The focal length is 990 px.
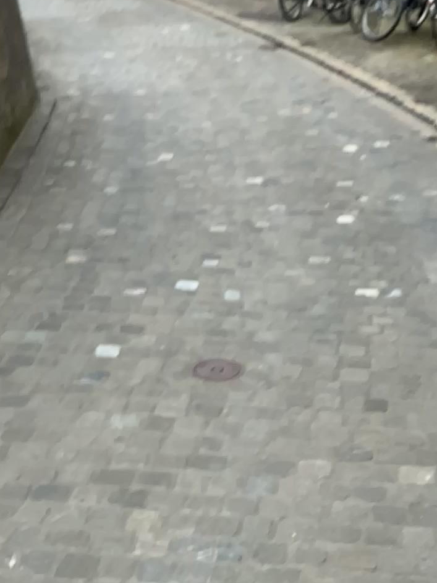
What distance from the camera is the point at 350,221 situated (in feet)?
15.6

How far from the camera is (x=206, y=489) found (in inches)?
109

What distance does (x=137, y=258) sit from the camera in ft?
14.3

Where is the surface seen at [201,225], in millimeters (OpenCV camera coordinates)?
(-77, -312, 4696)

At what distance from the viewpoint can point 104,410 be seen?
318 cm

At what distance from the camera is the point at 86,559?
8.18 ft

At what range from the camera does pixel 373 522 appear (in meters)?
2.61

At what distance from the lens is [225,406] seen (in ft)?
10.5

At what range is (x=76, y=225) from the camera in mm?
4651

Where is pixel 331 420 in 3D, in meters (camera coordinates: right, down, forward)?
(0.35, 0.39, 3.12)

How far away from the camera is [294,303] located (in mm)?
4000
